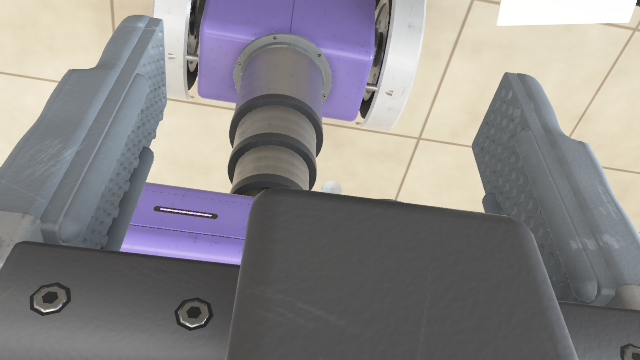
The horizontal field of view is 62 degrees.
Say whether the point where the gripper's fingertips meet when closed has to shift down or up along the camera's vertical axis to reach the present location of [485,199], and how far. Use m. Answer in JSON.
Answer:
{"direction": "down", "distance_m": 0.032}

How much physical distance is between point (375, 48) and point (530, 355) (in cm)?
120.7

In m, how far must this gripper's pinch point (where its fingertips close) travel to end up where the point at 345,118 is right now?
1.00

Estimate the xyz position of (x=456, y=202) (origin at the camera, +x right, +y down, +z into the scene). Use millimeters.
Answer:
(465, 77, 1816)

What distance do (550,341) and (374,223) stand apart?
1.9 centimetres

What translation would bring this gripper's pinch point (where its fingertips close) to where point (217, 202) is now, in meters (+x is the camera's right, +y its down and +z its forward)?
(-0.113, 0.051, 0.418)

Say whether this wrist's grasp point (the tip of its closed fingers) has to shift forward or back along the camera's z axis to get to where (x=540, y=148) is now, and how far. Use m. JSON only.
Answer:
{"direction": "back", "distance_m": 0.030}

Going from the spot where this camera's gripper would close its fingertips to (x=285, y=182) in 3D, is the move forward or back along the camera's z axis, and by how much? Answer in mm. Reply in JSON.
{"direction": "forward", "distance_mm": 603}

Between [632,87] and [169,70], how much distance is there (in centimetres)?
127.0

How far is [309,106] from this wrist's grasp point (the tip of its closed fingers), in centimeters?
75.1

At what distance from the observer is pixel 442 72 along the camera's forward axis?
148.8 cm

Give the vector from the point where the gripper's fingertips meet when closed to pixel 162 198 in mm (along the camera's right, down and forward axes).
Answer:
(-169, 47, 408)

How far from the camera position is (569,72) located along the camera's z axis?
1.49m

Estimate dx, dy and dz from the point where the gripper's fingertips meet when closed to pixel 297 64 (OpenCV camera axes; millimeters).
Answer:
(-44, -185, 823)

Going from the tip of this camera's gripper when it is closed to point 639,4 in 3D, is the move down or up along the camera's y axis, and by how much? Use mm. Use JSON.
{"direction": "up", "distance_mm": 170}

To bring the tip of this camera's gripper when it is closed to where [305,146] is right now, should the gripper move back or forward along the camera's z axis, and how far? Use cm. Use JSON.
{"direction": "forward", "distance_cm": 67.9}

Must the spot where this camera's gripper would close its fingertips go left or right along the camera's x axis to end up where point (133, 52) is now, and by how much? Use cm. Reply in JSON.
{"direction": "left", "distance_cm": 4.8}

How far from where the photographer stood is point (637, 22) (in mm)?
1389

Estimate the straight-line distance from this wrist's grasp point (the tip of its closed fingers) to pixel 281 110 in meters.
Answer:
0.72

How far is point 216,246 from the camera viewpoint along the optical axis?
532 mm
